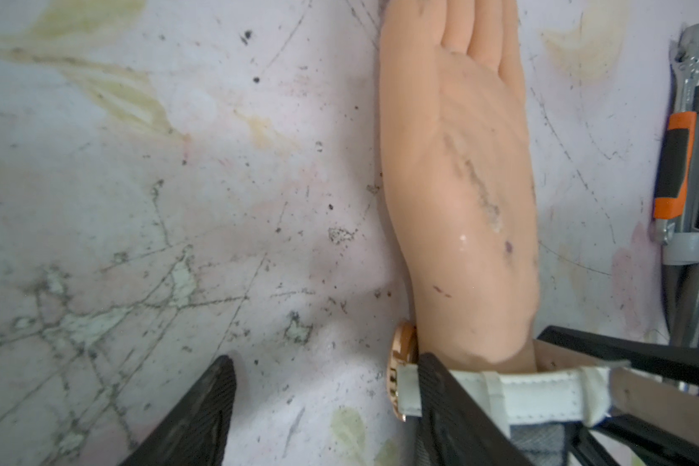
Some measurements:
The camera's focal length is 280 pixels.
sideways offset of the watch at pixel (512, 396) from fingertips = Right: 6 centimeters
